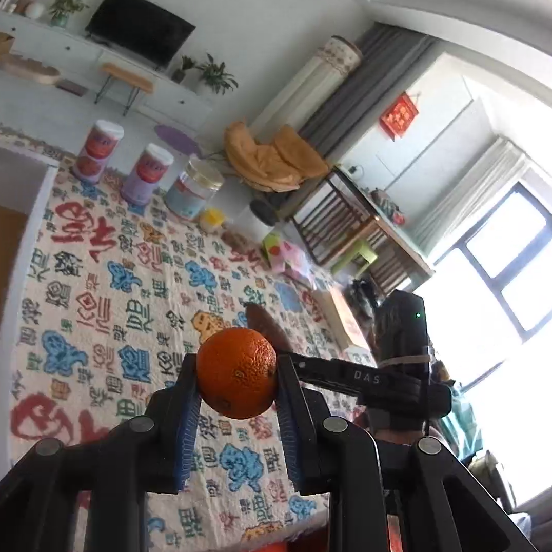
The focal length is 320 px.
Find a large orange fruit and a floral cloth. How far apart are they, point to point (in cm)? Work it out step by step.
Large orange fruit: pixel (237, 360), depth ≈ 10.8 cm
Floral cloth: pixel (126, 289), depth ≈ 46.5 cm
Difference in the image plane ≈ 16.8 cm
Depth difference = 46.5 − 10.8 = 35.7 cm
Total distance = √(difference in the image plane² + depth difference²) = √(16.8² + 35.7²) = 39.5 cm
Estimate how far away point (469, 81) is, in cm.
195.8
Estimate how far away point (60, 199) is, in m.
0.480
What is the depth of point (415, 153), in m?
2.613
